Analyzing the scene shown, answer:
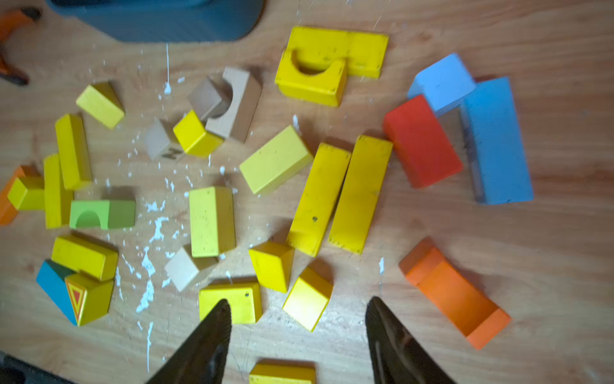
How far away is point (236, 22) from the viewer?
0.683 feet

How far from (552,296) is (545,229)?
0.045 metres

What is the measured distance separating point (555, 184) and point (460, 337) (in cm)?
12.8

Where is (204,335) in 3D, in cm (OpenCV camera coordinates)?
(-3.3, 4.7, 7.4)

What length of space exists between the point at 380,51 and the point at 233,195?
18.7 centimetres

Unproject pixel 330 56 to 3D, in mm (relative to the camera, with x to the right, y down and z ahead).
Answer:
(27, -112, 197)

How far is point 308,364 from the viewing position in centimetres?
19.6

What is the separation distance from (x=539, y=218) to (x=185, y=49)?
0.378 m

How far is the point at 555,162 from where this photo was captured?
0.160 m

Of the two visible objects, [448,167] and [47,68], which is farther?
[47,68]

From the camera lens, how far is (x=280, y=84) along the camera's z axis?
0.196 m

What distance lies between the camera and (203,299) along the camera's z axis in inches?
8.33

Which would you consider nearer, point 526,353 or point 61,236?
point 526,353

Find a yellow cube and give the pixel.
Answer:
[307, 298]

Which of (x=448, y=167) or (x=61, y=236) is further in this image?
(x=61, y=236)

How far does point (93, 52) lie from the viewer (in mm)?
304

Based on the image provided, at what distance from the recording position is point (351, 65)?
192mm

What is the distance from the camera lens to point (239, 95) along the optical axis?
20.1 cm
